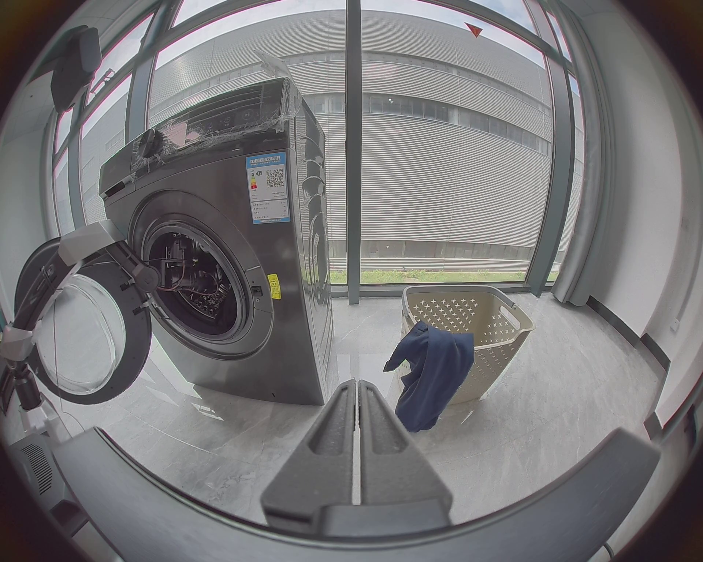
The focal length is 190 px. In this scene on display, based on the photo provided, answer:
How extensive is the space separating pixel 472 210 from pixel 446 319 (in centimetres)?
80.7

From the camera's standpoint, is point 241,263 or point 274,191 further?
point 241,263

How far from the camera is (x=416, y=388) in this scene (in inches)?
15.72

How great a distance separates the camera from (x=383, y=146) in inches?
34.73

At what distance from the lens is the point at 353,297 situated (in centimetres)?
114.1

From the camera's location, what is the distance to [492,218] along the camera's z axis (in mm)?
1073

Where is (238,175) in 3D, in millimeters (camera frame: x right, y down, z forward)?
(-187, -172, 261)

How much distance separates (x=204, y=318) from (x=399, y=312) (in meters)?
0.937

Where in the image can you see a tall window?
(453,146)

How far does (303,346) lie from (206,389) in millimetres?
574

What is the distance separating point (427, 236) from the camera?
1.128 m

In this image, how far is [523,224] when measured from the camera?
1085mm

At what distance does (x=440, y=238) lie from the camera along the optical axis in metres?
1.134

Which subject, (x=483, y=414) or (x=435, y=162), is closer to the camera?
(x=483, y=414)

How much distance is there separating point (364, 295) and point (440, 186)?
81.1 cm

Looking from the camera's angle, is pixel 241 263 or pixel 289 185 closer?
pixel 289 185

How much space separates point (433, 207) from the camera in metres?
1.043

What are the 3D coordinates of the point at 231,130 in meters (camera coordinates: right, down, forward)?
(-0.188, -0.234, 0.218)
